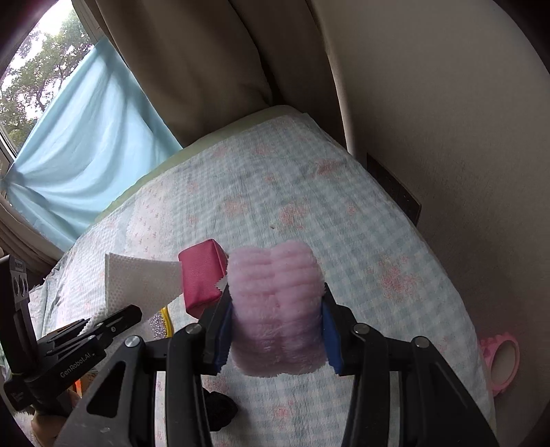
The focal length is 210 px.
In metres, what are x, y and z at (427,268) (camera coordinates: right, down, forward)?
(0.167, 0.035, 0.186)

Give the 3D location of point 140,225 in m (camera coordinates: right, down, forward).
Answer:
(-0.345, -0.027, 0.460)

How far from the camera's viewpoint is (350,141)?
2.123ft

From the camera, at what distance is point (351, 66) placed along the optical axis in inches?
14.90

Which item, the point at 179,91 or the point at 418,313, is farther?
the point at 179,91

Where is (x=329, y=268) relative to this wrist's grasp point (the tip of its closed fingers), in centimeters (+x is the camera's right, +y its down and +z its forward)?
(6.3, 0.3, 11.6)

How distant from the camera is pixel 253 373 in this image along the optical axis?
3.66 inches

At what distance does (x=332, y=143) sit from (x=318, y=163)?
6.0 cm

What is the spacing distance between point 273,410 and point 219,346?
0.18 metres

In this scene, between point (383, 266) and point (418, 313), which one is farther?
point (383, 266)

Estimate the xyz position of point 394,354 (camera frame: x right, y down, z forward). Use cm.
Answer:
(4.6, 4.6, 6.2)

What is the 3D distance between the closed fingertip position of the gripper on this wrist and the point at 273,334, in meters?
0.04

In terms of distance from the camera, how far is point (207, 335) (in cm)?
7.3

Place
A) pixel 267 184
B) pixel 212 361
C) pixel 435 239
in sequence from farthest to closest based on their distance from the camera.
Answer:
pixel 435 239 > pixel 267 184 > pixel 212 361

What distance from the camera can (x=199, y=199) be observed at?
0.41 metres

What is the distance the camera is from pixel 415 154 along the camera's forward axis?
0.36 m

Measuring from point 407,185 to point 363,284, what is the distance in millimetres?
373

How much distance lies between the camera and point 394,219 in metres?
0.23

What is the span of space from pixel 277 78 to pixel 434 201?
0.55 meters

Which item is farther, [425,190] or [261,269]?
[425,190]

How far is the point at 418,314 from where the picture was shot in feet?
0.57

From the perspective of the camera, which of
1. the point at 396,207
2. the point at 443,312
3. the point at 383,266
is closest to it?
the point at 443,312

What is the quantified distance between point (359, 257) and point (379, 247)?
0.090 feet

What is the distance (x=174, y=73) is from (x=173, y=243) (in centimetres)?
50.4

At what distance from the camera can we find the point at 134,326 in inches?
6.22

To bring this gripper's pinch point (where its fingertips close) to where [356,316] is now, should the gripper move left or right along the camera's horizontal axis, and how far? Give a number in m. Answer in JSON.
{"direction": "right", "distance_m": 0.087}

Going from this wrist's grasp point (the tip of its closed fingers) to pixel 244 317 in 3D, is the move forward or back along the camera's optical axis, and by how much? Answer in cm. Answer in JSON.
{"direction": "back", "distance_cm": 3.6}
